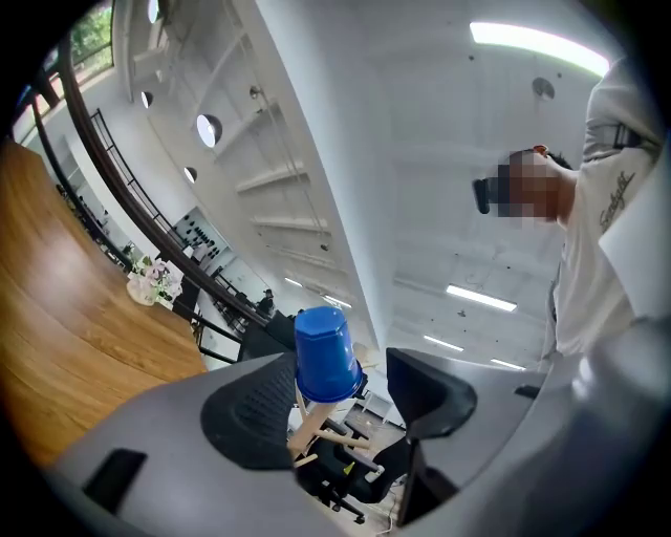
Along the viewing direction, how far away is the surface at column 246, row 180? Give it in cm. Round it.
around 451 cm
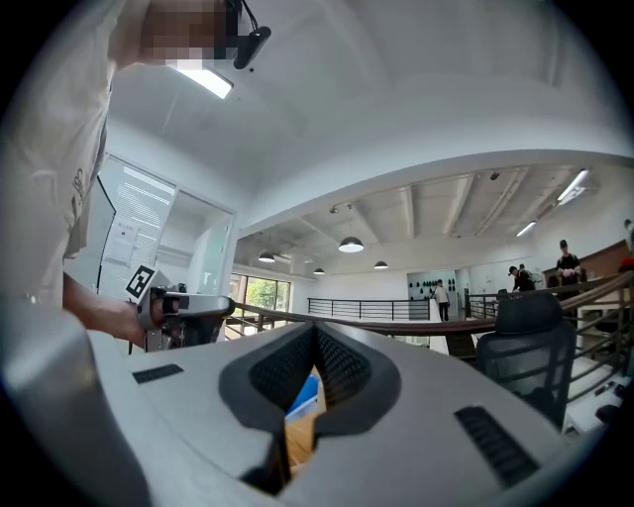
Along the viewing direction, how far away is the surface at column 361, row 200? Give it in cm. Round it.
around 393 cm
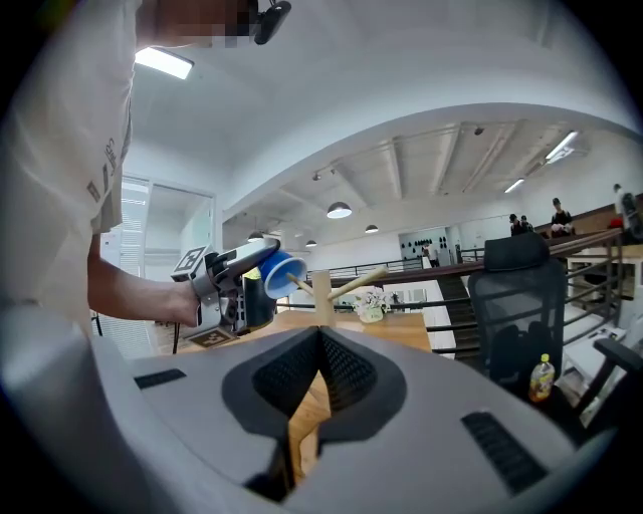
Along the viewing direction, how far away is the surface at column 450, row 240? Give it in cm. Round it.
around 589 cm
